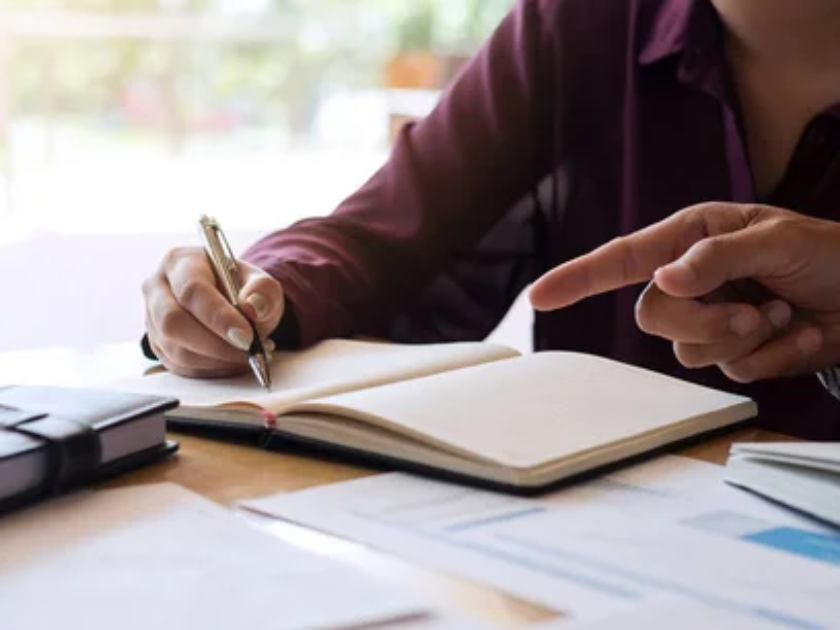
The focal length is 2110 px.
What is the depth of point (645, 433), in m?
1.01
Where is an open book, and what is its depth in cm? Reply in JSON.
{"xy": [456, 408], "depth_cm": 101.6}
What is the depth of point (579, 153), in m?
1.43
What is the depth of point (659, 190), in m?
1.38
